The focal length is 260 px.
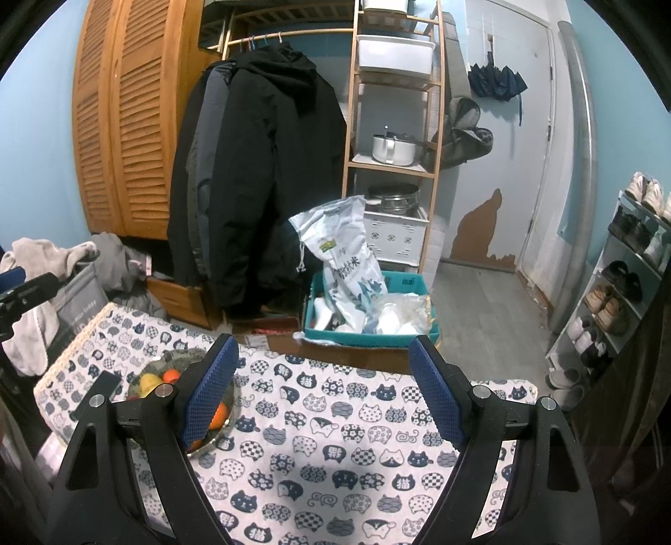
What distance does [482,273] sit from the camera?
5.164 ft

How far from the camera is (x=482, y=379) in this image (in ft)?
2.815

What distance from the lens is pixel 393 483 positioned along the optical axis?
30.4cm

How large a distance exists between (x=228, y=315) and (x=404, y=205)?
0.820 meters

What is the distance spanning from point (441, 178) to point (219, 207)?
894 mm

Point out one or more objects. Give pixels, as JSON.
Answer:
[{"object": "shoe rack", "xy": [621, 285]}]

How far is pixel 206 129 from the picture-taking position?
22.45 inches

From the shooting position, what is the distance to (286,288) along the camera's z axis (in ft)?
2.609

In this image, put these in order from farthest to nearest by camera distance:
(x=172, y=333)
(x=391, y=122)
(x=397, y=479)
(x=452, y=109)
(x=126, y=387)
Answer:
(x=391, y=122)
(x=452, y=109)
(x=172, y=333)
(x=126, y=387)
(x=397, y=479)

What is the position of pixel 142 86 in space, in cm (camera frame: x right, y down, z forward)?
(-60.7, -62.0, 53.1)

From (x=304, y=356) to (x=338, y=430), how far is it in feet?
0.994

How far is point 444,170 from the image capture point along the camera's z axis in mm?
967

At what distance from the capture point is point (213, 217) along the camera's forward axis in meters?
0.617

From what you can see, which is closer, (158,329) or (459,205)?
(158,329)

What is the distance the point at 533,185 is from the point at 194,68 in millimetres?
1958

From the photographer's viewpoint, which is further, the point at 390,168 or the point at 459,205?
the point at 459,205

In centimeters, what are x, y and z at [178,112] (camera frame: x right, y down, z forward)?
(-44.3, -48.2, 58.6)

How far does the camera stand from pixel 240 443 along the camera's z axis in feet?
1.108
